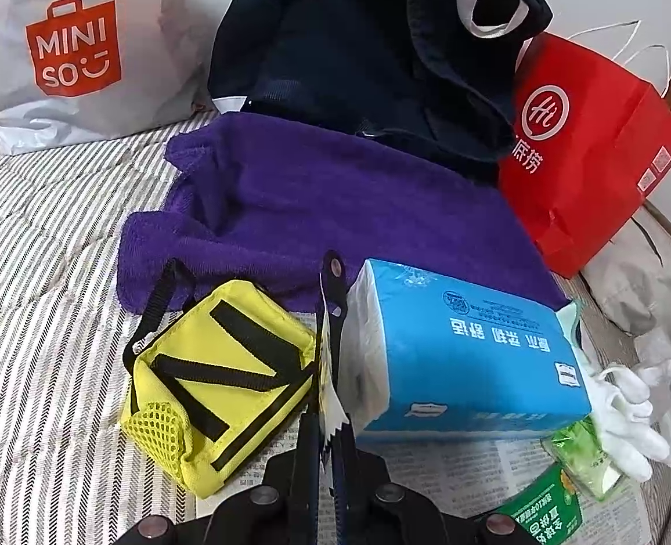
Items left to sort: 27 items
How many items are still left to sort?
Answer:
There are 27 items left to sort.
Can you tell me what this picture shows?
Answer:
A gripper reaches over striped bedding and newspaper where a yellow pouch, a blue plastic-wrapped pack, a purple towel, a dark bag and some shopping bags are laid out.
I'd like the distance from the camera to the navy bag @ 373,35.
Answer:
~13.9 inches.
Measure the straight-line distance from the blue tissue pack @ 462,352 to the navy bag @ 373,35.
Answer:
~14.8 inches.
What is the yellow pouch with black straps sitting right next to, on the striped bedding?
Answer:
It is next to the purple towel, just in front of it.
